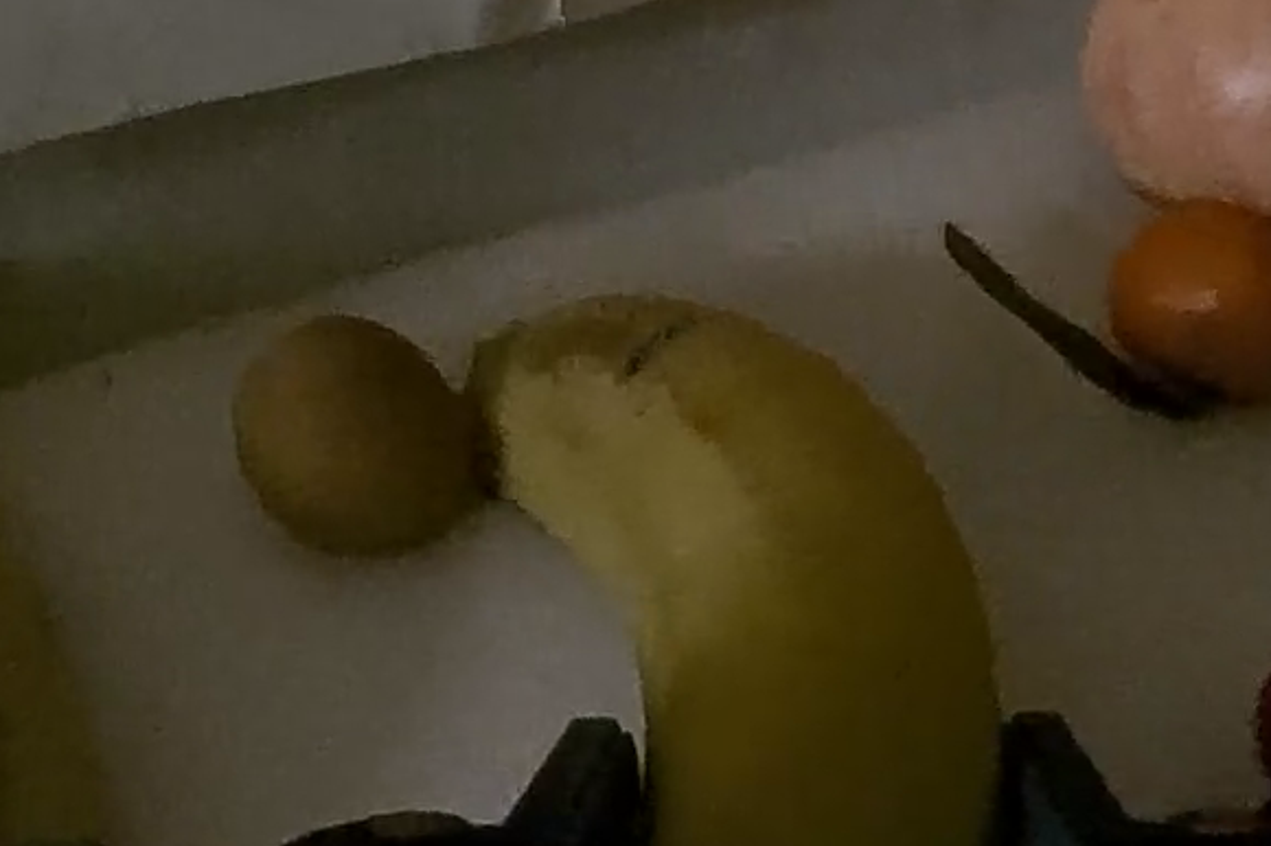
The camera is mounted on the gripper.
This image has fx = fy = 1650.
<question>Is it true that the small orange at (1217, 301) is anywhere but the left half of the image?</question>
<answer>Yes.</answer>
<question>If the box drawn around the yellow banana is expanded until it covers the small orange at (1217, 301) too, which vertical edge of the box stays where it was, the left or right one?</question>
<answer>Left.</answer>
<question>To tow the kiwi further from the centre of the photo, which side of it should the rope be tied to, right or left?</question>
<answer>Left.</answer>
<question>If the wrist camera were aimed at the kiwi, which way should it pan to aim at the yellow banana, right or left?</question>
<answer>Right.</answer>
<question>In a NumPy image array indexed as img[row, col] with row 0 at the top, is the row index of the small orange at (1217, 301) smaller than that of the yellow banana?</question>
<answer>Yes.</answer>
